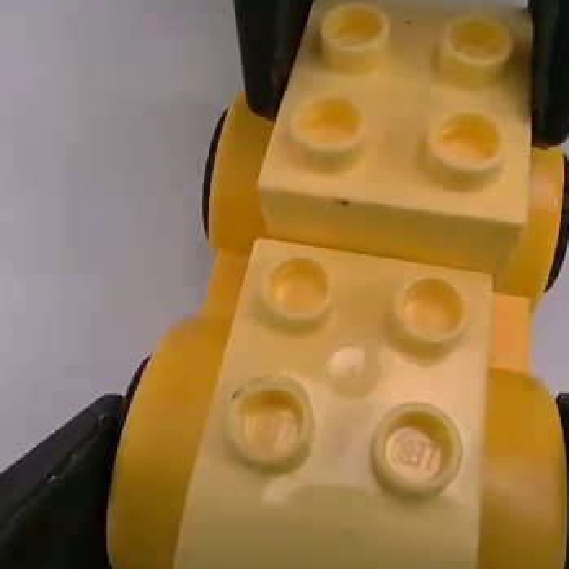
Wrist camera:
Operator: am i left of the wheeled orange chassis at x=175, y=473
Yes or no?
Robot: No.
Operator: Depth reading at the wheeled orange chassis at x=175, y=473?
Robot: 76 mm.
